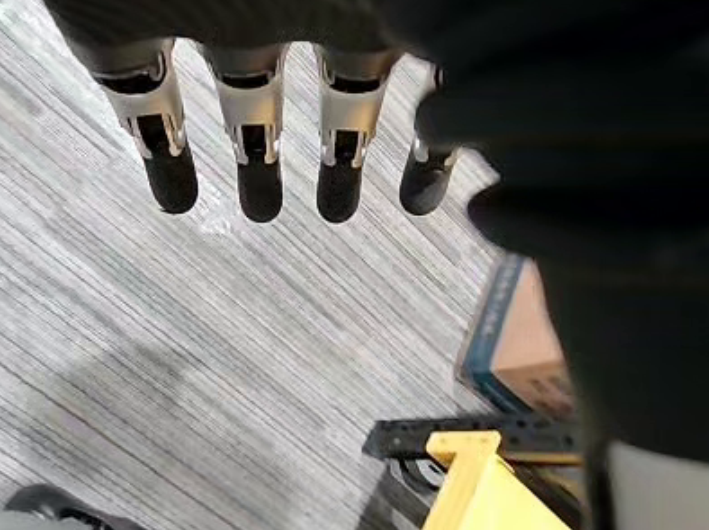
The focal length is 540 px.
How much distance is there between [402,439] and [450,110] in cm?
62.6

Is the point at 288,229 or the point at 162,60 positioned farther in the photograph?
the point at 288,229

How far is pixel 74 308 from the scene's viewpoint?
528 mm

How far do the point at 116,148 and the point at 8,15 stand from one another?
0.589 feet

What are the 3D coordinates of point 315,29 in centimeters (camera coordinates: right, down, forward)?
(-0.6, -3.7, 8.9)

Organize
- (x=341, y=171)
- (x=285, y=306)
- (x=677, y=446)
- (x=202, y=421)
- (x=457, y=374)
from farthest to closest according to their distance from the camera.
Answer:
(x=457, y=374), (x=285, y=306), (x=202, y=421), (x=341, y=171), (x=677, y=446)

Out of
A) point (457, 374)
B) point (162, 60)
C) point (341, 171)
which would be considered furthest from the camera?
point (457, 374)

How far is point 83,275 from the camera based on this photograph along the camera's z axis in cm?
54.3

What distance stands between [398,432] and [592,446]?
61.7cm

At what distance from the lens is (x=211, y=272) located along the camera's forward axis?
0.627 metres

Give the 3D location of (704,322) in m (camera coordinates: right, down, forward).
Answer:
(0.032, 0.005, 0.053)

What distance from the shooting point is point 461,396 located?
0.794 meters

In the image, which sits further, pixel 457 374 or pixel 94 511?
pixel 457 374

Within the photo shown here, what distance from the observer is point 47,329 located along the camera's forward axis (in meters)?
0.508

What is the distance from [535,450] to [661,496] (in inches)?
18.69

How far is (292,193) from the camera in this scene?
730mm

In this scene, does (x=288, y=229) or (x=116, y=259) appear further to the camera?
(x=288, y=229)

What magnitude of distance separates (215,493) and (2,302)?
292 mm

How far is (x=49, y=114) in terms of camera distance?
57.2 centimetres

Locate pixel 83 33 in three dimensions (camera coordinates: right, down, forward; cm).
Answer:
(-4.4, -3.8, 8.6)

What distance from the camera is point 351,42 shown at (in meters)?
0.095

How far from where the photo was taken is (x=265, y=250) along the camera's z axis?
67.7cm

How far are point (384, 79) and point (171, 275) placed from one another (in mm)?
514
